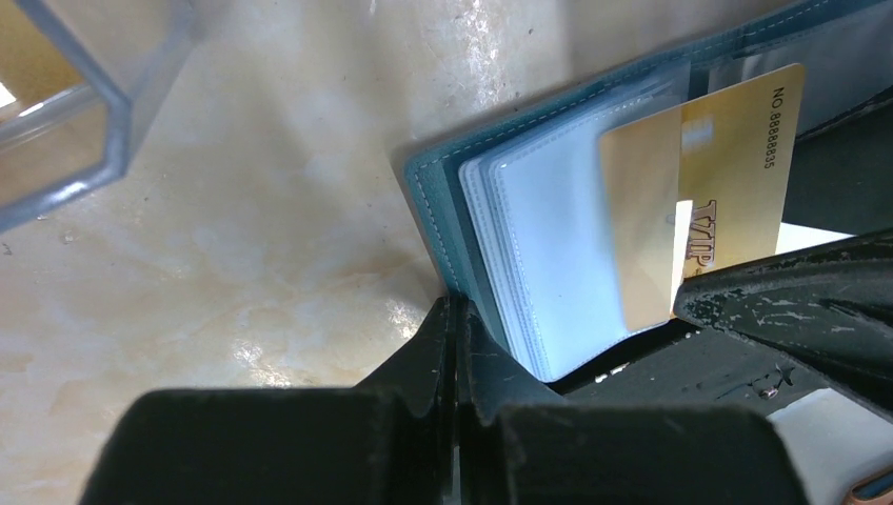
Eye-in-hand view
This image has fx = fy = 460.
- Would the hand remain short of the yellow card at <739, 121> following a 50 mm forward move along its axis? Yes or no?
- no
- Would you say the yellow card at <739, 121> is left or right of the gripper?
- right
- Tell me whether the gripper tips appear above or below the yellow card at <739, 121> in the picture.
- below
